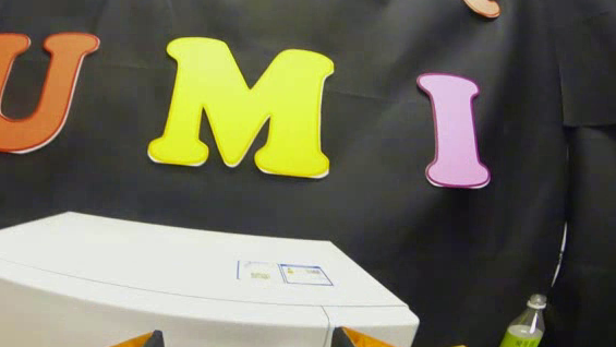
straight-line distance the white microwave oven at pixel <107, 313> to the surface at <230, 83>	536 millimeters.
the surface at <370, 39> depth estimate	692 millimeters.
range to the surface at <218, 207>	606 millimeters.
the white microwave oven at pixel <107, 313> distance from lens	177 millimeters.
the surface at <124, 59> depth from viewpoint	563 millimeters.
